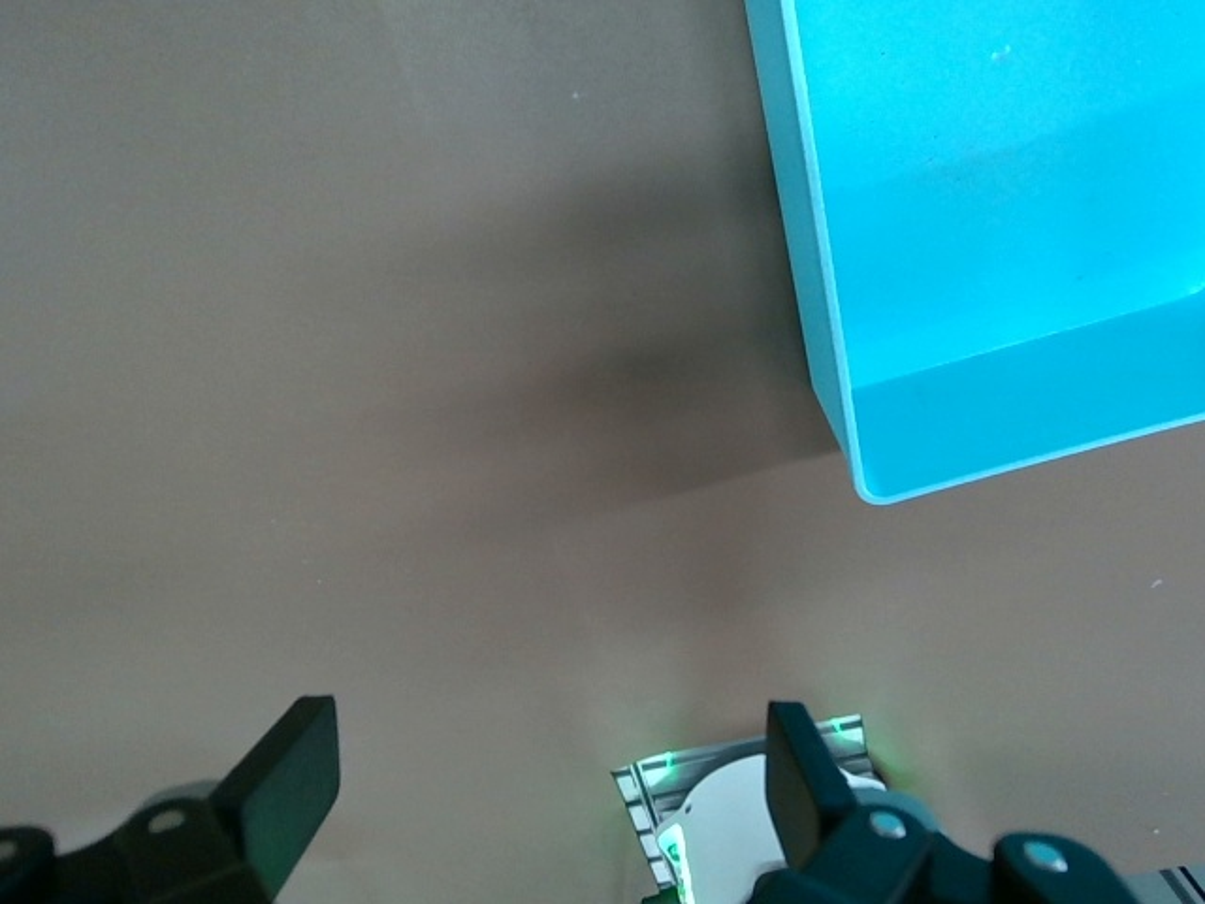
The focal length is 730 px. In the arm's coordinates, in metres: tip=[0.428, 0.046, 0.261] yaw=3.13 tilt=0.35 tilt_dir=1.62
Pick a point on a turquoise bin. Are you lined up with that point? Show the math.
Turquoise bin: at (989, 161)
Going straight down, the gripper lands at: (569, 348)
Error right in the picture: about 0.214 m
Error up in the picture: about 0.094 m
Picture right, in the arm's axes = (cos(yaw), sin(yaw)) = (cos(3.13), sin(3.13)) = (-1.000, 0.012)
Picture up, in the arm's axes = (-sin(yaw), cos(yaw)) = (-0.012, -1.000)
Move = error right * picture right + error up * picture up = 0.214 * (-1.000, 0.012) + 0.094 * (-0.012, -1.000) = (-0.215, -0.091) m
New position = tip + move = (0.428, 0.046) + (-0.215, -0.091) = (0.213, -0.045) m
Length of the move = sqrt((-0.215)^2 + (-0.091)^2) = 0.233 m
Lined up (within 0.02 m)? 0.233 >= 0.02, so no
